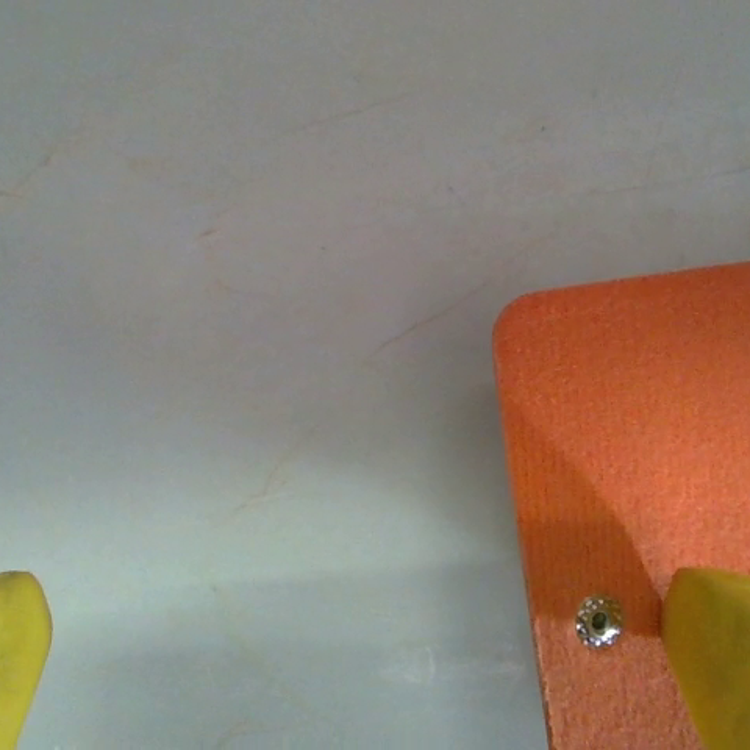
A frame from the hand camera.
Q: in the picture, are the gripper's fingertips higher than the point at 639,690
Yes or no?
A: Yes.
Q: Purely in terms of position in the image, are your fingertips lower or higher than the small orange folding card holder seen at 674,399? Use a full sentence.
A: The fingertips are lower in the image.
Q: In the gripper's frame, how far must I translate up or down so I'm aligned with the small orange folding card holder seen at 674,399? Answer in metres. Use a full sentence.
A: The up/down move of the end effector in its own frame that lines it up with the small orange folding card holder seen at 674,399 is 0.028 metres up.
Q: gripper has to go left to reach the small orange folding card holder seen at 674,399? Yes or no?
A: No.
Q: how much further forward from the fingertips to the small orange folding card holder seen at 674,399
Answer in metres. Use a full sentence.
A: In the gripper's forward direction, the gap from the tips to the small orange folding card holder seen at 674,399 measures 0.014 metres.
